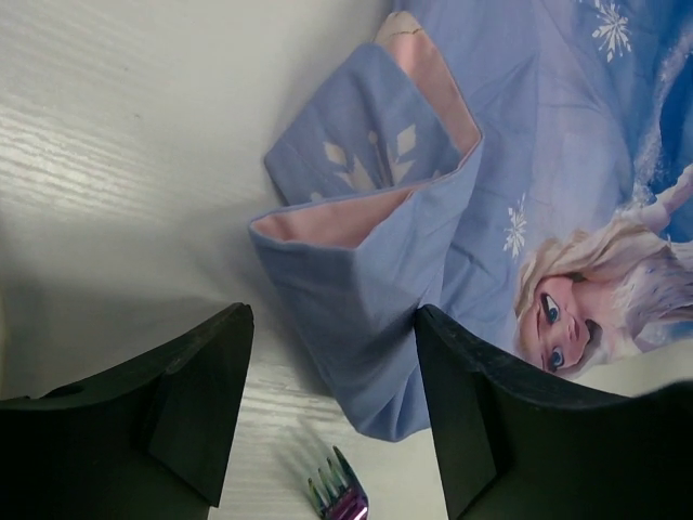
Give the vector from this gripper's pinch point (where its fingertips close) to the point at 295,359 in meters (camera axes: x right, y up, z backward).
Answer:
(-0.017, -0.022, -0.025)

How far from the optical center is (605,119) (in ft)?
0.943

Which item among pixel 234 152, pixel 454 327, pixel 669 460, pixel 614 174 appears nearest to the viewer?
pixel 669 460

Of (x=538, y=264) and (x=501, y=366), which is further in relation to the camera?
(x=538, y=264)

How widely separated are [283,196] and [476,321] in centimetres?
10.7

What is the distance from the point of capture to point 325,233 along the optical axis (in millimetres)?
130

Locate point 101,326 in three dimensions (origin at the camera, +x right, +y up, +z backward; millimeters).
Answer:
(-80, -19, -135)

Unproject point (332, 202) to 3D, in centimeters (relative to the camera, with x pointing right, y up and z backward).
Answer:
(-0.5, 2.0, -13.1)

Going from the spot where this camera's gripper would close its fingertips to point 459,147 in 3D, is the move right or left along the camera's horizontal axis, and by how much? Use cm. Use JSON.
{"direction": "right", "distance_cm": 4.5}

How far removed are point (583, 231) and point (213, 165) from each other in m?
0.242

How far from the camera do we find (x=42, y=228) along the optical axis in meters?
0.125

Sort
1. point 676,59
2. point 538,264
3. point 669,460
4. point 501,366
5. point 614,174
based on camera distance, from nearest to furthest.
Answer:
point 669,460 → point 501,366 → point 538,264 → point 614,174 → point 676,59

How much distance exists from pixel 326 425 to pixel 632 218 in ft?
0.911

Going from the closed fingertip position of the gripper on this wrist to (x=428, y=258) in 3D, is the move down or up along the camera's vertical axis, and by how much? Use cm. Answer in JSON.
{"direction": "up", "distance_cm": 1.9}

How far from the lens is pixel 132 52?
0.442ft

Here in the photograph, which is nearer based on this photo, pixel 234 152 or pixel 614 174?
pixel 234 152

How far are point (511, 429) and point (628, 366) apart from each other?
33.8cm

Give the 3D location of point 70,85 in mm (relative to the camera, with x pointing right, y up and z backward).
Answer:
(-84, 55, -127)

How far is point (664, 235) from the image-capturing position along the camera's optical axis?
33.9 cm

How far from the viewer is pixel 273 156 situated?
16.1 centimetres

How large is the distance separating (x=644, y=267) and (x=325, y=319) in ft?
0.979

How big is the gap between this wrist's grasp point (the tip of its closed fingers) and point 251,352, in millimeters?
39

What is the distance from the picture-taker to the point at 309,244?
0.396 feet

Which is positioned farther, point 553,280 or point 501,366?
point 553,280

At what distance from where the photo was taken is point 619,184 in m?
0.301

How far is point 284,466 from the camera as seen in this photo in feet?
0.573

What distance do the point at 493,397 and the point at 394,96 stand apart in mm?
120
